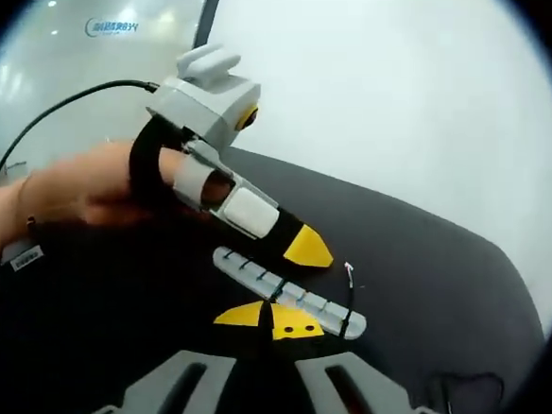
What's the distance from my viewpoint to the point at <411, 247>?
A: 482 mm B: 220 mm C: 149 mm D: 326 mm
B: 220 mm
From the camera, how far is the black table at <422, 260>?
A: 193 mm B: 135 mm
A: 193 mm
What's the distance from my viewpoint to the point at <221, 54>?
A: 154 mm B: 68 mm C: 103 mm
C: 103 mm
